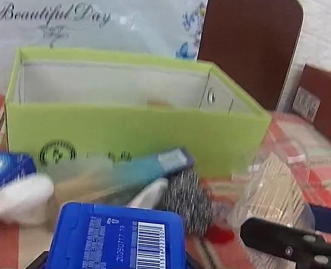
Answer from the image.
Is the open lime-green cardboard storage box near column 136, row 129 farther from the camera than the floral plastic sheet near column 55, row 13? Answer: No
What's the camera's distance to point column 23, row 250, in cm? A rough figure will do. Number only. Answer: 22
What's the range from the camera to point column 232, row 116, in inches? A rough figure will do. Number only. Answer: 13
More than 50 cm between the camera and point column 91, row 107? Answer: No
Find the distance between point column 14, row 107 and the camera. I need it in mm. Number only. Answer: 243
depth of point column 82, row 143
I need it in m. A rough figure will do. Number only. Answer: 0.29
